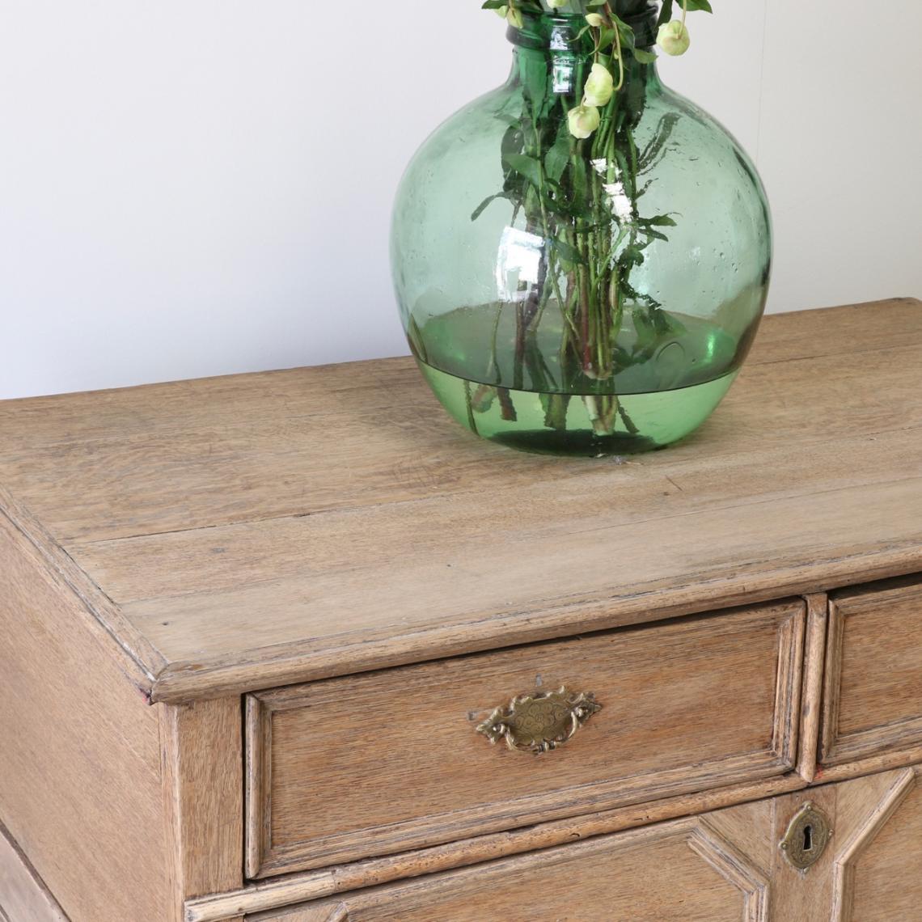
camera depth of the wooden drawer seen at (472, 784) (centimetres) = 145.6
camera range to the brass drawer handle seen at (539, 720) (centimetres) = 146.0
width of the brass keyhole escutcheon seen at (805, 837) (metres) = 0.031
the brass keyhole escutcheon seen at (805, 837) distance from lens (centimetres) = 158.2
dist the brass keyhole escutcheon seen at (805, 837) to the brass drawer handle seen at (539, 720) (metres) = 0.257
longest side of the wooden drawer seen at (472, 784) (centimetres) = 38.2
